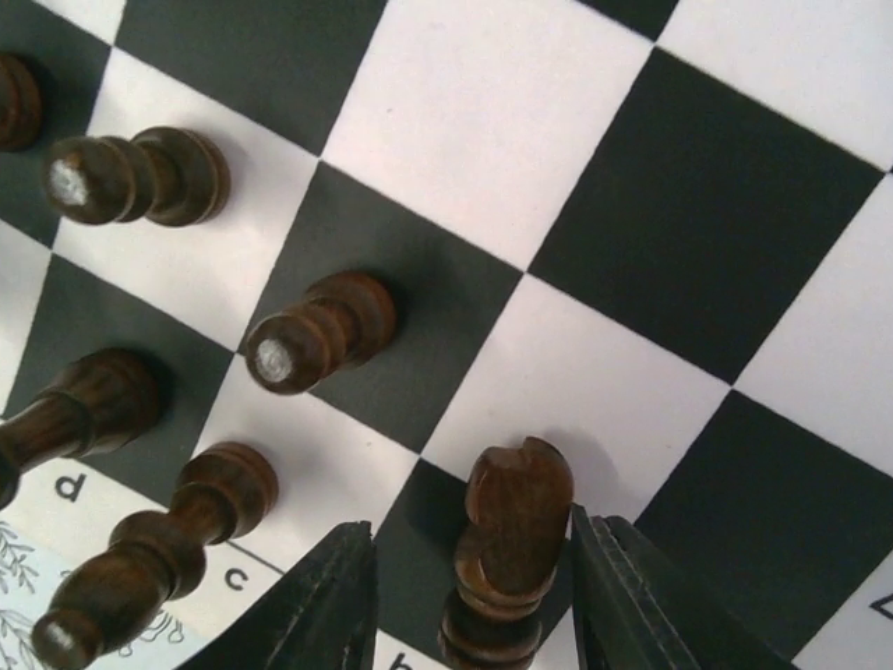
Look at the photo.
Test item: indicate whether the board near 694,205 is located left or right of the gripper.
Right!
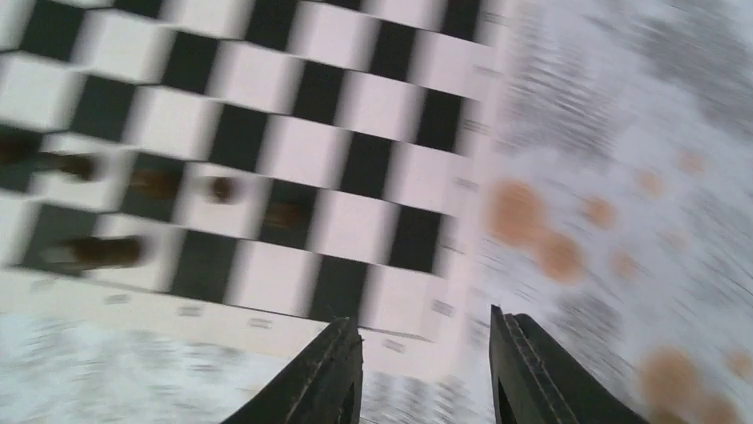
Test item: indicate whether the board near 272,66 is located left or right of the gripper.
Left!
